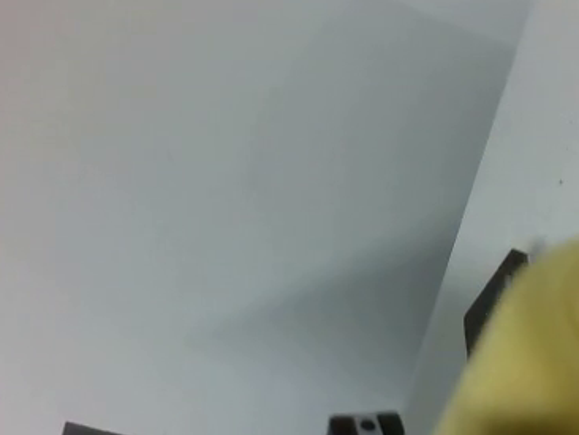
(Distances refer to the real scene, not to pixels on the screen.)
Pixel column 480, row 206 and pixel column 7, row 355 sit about 23.9 inches from each other.
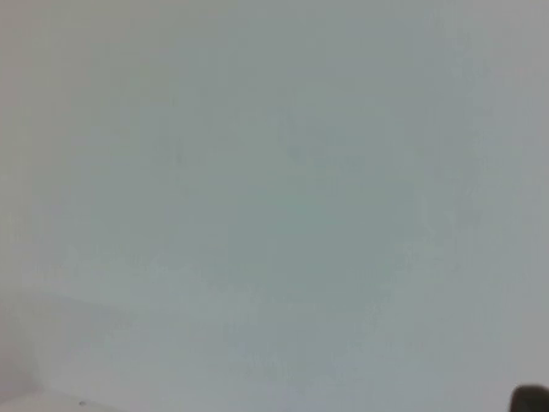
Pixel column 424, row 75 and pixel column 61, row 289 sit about 27.9 inches from each other.
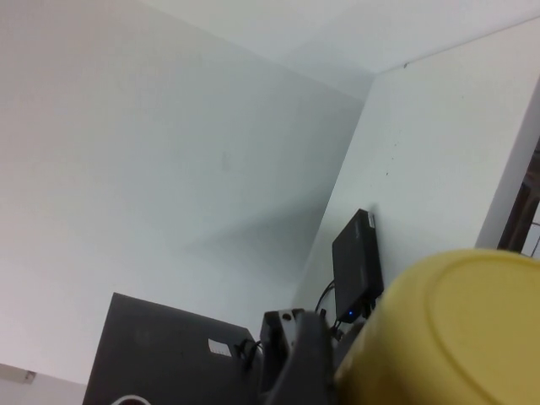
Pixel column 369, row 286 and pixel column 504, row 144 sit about 11.4 inches from each other.
